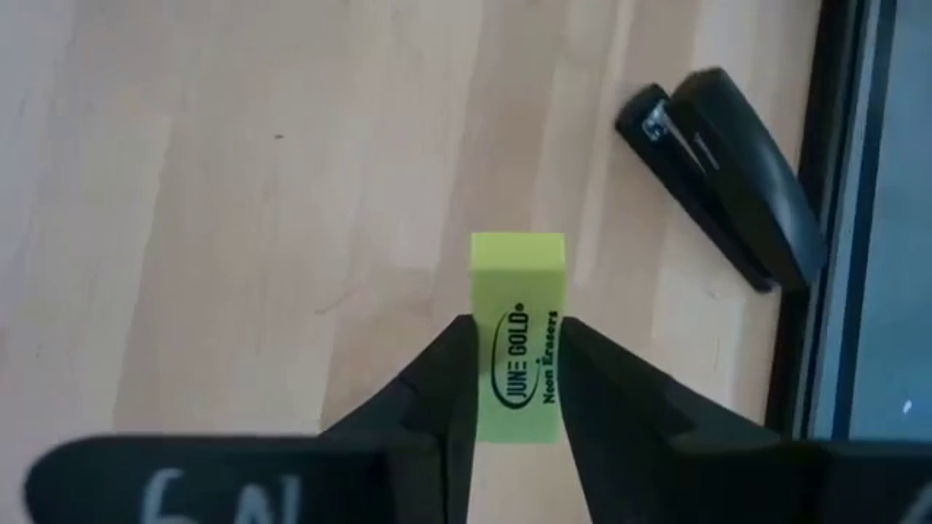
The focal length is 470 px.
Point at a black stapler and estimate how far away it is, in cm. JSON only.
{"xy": [730, 172], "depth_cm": 25.5}
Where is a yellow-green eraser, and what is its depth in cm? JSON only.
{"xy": [519, 334], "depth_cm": 10.1}
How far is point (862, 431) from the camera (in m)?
0.330
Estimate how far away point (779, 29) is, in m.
0.326
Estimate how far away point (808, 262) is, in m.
0.283
